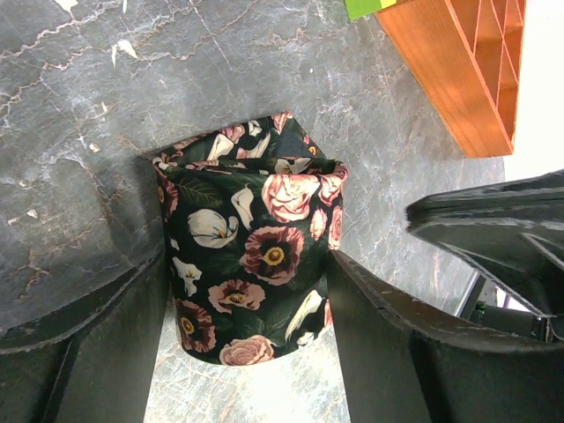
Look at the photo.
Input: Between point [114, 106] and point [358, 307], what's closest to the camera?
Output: Point [358, 307].
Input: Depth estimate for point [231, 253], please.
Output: 4.9 inches.
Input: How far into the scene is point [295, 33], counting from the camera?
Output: 8.8 inches.
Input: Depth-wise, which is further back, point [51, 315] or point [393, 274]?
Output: Point [393, 274].
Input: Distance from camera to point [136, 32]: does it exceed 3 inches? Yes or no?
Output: Yes.
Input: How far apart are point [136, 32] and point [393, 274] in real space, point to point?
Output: 10.4 inches.
